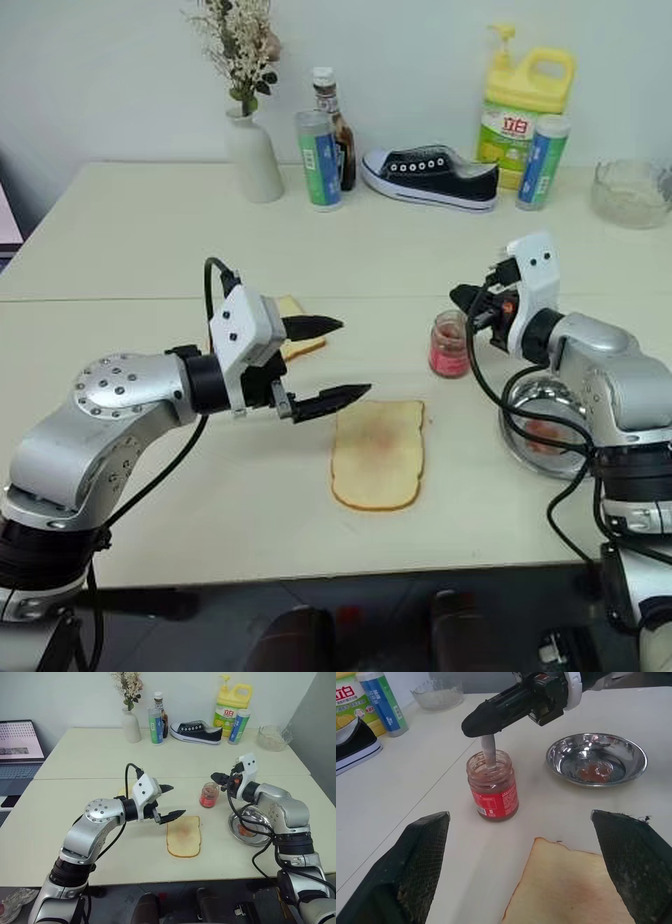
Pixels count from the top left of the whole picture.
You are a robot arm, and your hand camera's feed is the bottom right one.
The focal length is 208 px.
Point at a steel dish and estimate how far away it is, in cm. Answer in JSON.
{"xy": [552, 755], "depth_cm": 33.0}
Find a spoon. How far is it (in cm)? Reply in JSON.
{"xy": [489, 752], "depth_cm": 22.6}
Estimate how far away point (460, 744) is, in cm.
44.7
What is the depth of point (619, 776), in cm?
29.4
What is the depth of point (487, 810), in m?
0.257
